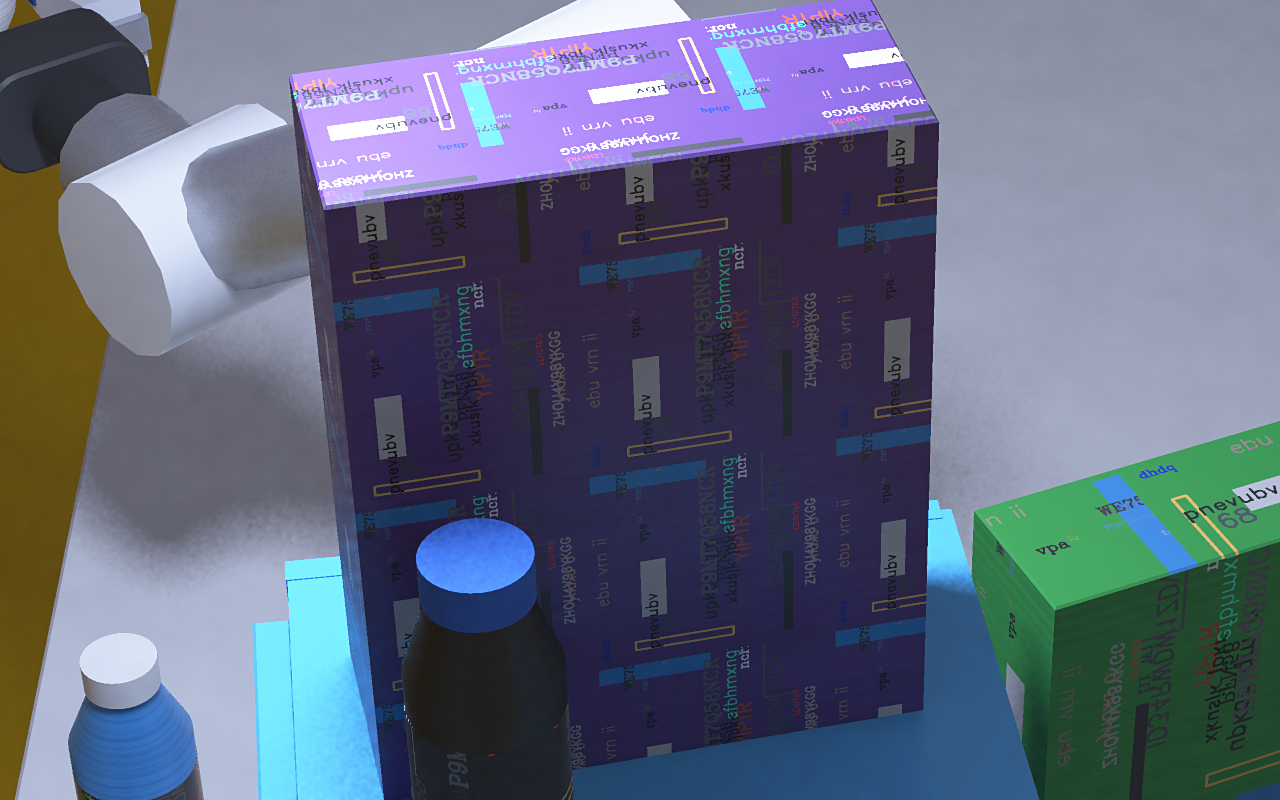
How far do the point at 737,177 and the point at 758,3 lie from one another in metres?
1.12

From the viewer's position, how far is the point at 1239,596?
1.10 metres

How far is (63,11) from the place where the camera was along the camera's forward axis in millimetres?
1524

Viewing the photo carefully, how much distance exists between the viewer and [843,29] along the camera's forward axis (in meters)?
0.90

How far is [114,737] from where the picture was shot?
131.6 cm

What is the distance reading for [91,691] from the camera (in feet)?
4.30

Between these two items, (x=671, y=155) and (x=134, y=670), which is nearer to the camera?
(x=671, y=155)

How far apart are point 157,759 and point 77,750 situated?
33 millimetres

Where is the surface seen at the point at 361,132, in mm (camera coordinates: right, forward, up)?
(-71, 866, 68)

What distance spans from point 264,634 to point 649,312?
21.8cm

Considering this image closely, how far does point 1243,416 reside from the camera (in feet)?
5.37

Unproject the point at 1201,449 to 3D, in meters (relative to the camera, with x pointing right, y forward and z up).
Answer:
(0.188, 1.135, -0.017)

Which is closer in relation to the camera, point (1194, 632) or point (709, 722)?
point (709, 722)

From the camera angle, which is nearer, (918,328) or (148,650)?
(918,328)

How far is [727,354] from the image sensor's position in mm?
892

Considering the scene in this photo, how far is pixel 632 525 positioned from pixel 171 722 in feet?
1.49

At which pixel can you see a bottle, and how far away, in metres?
(484, 672), 0.859 metres

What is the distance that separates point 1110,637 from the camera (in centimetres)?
108.9
